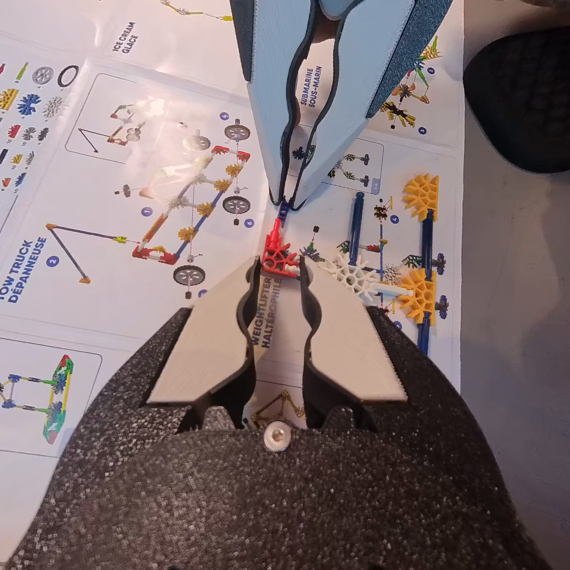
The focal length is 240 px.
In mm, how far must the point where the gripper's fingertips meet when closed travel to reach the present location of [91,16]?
238

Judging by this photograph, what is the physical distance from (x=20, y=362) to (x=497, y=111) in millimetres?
366

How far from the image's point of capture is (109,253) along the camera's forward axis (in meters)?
0.15

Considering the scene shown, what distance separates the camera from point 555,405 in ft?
0.52

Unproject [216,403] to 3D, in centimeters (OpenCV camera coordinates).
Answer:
(-1.8, 3.2, 6.4)

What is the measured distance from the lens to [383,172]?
0.599 ft

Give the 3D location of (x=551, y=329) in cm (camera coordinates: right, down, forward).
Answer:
(18.8, 3.1, 16.9)

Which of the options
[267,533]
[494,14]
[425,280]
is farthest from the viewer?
[494,14]

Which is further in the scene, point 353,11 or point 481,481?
point 353,11

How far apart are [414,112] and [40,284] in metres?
0.29

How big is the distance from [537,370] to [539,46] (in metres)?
0.26

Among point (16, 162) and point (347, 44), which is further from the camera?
point (16, 162)

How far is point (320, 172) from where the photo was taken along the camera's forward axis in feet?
0.47

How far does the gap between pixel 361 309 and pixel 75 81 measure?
0.24m

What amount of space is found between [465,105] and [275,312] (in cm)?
24.2

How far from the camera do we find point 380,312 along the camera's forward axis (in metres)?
0.09

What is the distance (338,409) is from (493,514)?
32mm

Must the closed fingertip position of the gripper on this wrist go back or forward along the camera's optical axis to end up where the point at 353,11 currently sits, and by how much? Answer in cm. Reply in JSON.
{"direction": "back", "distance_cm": 5.5}

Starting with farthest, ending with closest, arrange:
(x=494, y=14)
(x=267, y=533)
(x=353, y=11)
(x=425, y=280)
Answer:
1. (x=494, y=14)
2. (x=425, y=280)
3. (x=353, y=11)
4. (x=267, y=533)

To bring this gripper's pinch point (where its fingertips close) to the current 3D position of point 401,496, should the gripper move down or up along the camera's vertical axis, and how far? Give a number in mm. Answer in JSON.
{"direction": "down", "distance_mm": 53}

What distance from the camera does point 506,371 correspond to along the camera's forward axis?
0.16m

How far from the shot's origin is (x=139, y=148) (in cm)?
16.3

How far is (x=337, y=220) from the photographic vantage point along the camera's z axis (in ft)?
0.56

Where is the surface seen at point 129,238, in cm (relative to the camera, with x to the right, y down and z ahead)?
(-9.7, -2.9, 15.0)

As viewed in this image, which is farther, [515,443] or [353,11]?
[515,443]

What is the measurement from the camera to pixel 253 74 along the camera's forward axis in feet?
0.38

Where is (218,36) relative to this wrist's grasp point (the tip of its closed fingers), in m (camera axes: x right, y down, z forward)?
(-0.052, -0.182, 0.037)
